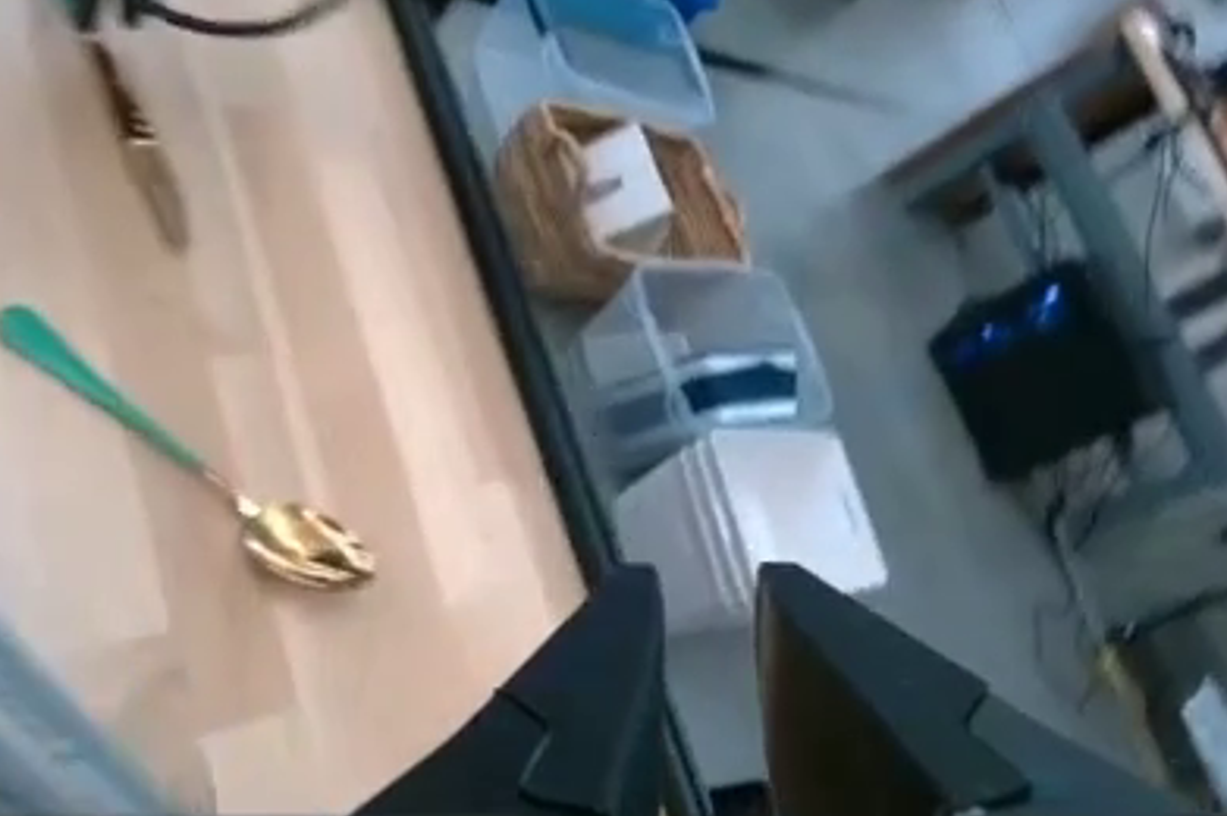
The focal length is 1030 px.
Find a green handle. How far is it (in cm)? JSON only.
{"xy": [23, 327], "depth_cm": 45.8}
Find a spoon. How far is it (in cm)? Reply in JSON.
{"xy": [309, 553], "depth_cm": 49.8}
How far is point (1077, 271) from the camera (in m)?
2.92
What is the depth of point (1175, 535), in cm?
353.2
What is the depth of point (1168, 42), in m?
2.81
